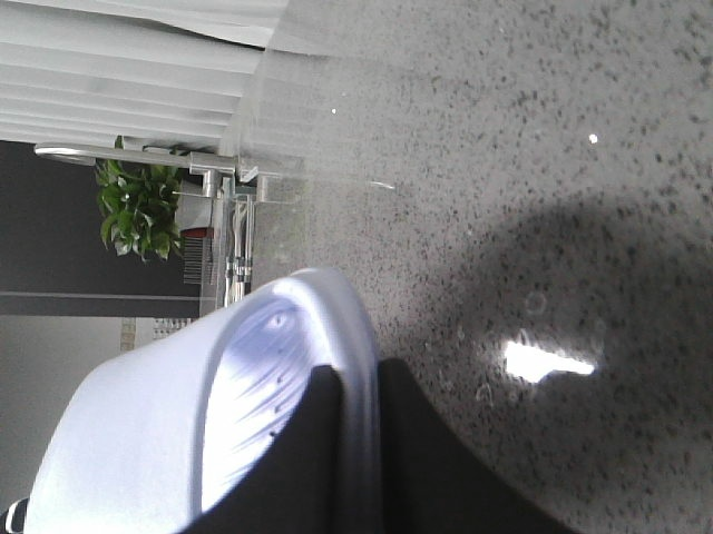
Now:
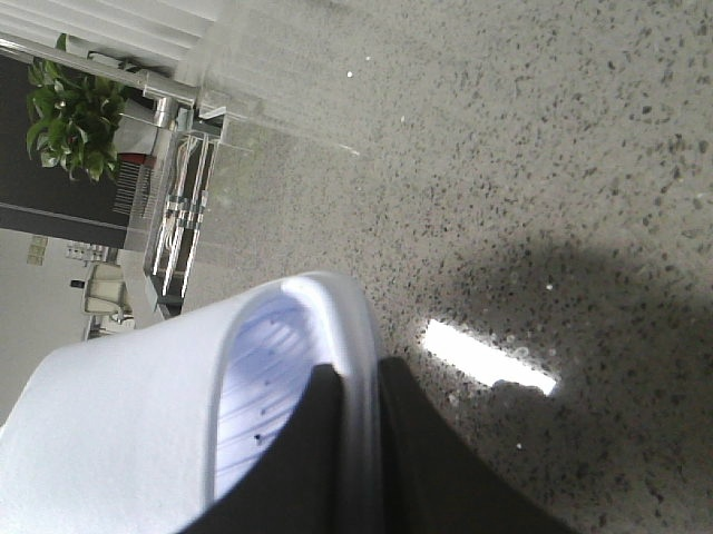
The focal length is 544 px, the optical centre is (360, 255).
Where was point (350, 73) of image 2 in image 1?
[334, 110]
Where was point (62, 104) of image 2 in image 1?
[127, 196]
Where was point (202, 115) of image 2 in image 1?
[242, 179]
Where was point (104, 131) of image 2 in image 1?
[165, 213]
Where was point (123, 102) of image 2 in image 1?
[178, 185]
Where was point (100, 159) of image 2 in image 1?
[166, 239]
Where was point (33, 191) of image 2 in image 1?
[115, 279]
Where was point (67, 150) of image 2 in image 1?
[136, 236]
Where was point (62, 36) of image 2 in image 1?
[119, 137]
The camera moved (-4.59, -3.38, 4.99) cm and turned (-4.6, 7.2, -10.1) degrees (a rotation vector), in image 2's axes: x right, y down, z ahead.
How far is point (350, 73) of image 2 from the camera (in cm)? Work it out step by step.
Match in image 1: (334, 110)
Lens distortion: small
With the camera's turn undone = (334, 110) rotated by (4.6, -7.2, 10.1) degrees = (294, 52)
Disparity in x = 294 − 350 = -56 px
Pixels from centre = 294 − 360 = -66 px
Depth = (focal length × move right − pixels from centre × move ahead) / disparity = (544 × (-4.59) − (-66) × 4.99) / (-56) = (-2496.96 − (-329.34)) / (-56) = -2167.62 / (-56) = 38.7 cm
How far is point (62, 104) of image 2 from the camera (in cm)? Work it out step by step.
Match in image 1: (127, 196)
Lens distortion: small
With the camera's turn undone = (127, 196) rotated by (4.6, -7.2, 10.1) degrees = (56, 96)
Disparity in y = 96 − 104 = -8 px, too small to triangulate
Estimated depth ≈ 139.9 cm
